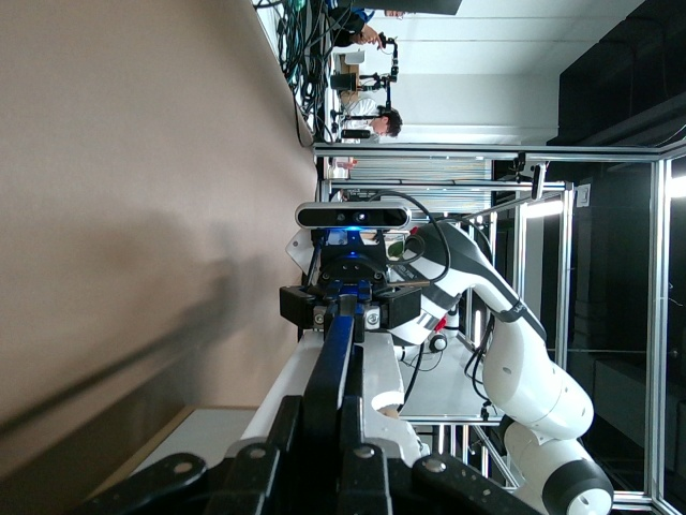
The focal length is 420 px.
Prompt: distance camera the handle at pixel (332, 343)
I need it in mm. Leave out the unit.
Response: 190

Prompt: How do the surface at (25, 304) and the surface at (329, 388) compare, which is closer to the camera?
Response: surface at (329, 388)

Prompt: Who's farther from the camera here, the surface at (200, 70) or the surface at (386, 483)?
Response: surface at (200, 70)

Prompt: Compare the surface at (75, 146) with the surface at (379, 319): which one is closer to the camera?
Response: surface at (75, 146)

